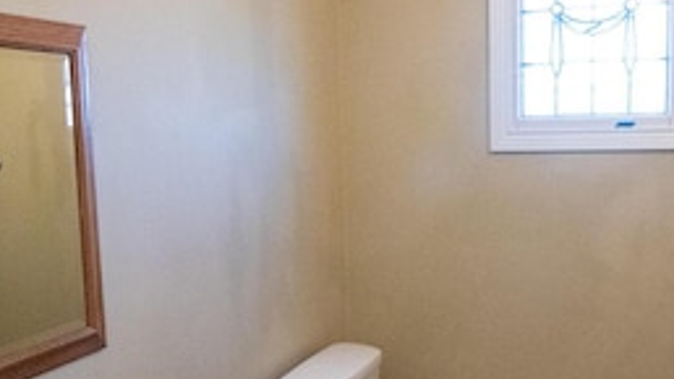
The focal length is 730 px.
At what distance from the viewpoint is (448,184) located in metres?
2.63

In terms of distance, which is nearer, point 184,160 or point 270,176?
point 184,160

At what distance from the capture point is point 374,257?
2762 mm

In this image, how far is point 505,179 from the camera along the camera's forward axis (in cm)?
255

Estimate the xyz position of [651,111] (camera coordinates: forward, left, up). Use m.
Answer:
(2.40, -1.06, 0.26)

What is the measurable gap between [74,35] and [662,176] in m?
1.80

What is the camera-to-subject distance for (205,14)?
2029 millimetres

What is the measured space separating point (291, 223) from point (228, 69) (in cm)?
59

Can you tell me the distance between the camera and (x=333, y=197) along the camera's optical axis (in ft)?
9.05

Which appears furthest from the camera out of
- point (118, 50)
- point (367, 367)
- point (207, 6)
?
point (367, 367)

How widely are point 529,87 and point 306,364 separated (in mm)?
1226

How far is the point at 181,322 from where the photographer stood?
6.31 ft

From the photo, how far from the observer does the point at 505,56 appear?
2.52 m

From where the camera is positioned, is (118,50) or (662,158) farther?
(662,158)

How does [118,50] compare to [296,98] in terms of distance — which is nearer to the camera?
[118,50]

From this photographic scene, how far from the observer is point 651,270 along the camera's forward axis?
7.76 feet

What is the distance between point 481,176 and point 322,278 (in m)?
0.68

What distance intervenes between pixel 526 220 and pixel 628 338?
528 mm

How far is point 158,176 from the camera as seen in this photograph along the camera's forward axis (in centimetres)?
185

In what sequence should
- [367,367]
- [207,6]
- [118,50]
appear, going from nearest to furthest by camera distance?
[118,50] < [207,6] < [367,367]

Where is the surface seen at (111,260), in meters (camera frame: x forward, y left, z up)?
(1.70, 0.50, -0.16)

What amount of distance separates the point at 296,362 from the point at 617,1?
1.63m

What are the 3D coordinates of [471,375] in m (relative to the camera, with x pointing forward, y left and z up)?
(2.64, -0.50, -0.68)
